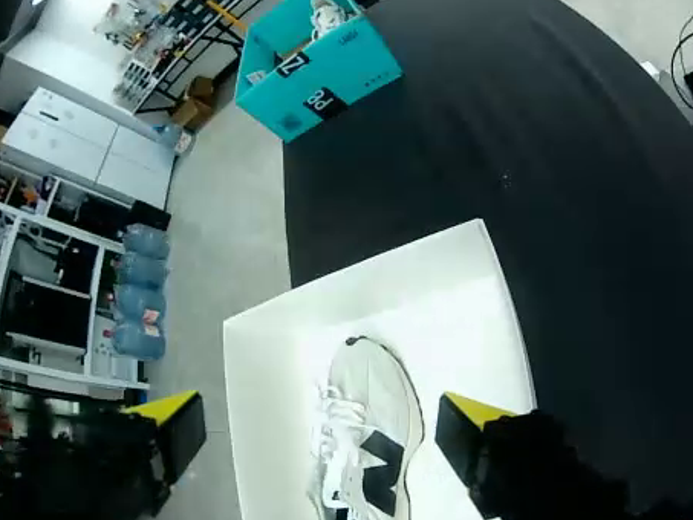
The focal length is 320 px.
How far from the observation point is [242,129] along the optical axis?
2.403 meters

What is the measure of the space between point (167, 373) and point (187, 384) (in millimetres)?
317

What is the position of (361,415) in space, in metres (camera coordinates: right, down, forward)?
(0.019, 0.164, 0.315)

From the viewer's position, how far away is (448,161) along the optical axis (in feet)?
1.416

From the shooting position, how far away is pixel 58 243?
1.980m

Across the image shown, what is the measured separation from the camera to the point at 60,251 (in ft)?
6.465

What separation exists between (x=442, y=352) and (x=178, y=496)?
2332 millimetres

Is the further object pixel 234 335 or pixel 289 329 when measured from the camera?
pixel 289 329

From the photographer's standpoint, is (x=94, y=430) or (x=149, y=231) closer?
(x=94, y=430)

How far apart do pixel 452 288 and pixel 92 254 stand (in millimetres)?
2800

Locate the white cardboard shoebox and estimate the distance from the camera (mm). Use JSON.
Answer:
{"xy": [462, 323], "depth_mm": 355}

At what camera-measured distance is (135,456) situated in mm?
54

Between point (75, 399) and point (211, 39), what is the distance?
3.457m

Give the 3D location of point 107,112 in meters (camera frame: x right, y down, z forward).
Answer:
(-2.320, -1.553, 2.316)

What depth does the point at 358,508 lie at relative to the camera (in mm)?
250

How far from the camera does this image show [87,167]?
2.086m

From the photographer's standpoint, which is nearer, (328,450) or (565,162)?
(328,450)

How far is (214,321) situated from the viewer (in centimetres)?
184.1
